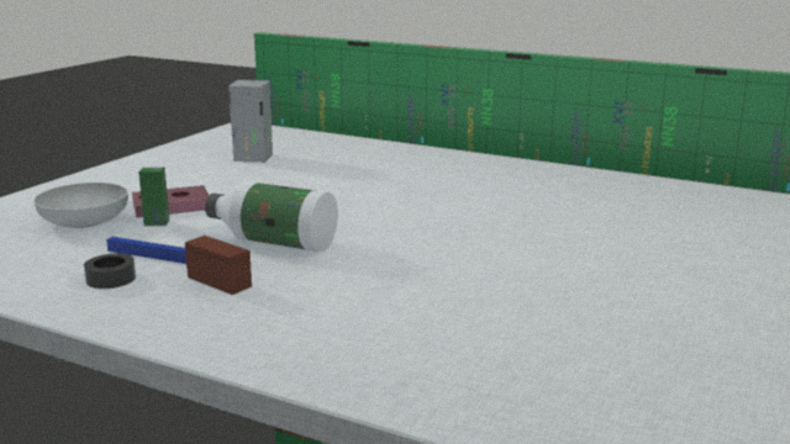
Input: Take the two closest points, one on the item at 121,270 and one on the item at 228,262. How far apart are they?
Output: 5 centimeters.
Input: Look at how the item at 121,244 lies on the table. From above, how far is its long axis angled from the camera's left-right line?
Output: 21 degrees.
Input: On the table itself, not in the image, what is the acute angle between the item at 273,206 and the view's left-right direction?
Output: 23 degrees.
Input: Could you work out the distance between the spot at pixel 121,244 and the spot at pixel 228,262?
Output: 18 centimeters.
